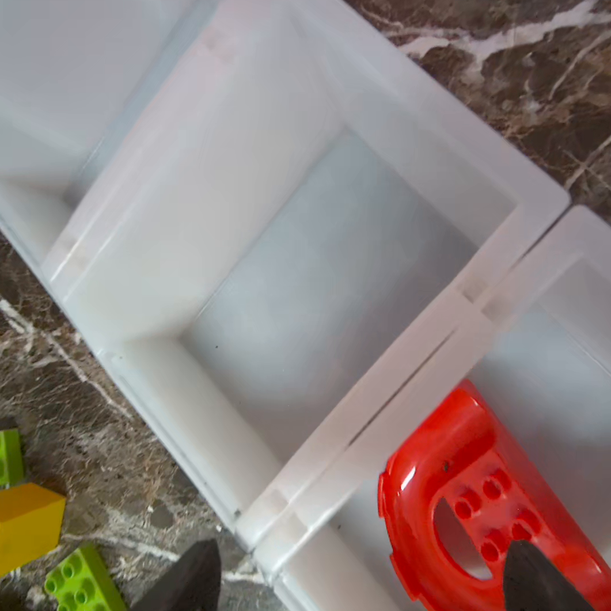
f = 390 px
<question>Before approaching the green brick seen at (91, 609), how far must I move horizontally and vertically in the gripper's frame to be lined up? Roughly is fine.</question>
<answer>155mm left, then 146mm down</answer>
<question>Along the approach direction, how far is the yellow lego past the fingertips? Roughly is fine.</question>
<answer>85mm</answer>
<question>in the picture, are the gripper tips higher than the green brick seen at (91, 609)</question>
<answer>yes</answer>
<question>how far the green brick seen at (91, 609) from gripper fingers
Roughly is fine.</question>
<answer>226mm</answer>
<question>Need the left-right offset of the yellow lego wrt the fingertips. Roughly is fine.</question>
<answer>190mm left</answer>
